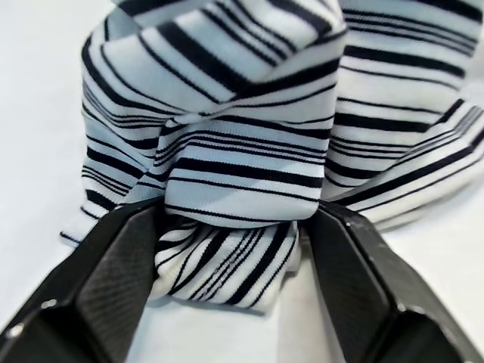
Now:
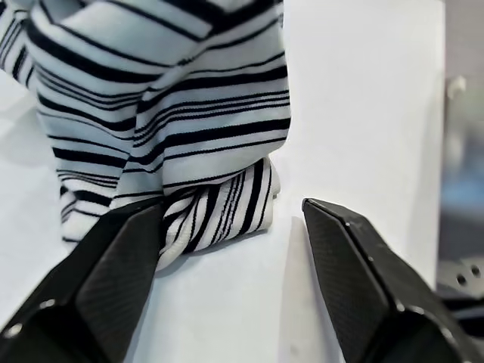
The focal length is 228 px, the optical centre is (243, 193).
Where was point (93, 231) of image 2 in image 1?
on the gripper
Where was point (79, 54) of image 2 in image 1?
moved
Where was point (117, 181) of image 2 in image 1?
moved
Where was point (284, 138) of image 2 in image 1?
moved
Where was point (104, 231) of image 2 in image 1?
on the gripper
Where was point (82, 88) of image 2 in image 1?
moved
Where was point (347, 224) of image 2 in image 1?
on the gripper
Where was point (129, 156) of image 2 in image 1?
moved
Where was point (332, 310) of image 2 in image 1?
on the gripper
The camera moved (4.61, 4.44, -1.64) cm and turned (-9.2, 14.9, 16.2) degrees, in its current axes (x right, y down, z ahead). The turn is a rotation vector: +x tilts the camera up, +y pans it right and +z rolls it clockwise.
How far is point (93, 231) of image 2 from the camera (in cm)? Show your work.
Match in image 1: it moves with the camera, so can't triangulate
Estimated depth: about 6.5 cm
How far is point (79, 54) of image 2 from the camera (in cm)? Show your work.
Match in image 1: it moved, so can't triangulate
Estimated depth: about 6.1 cm
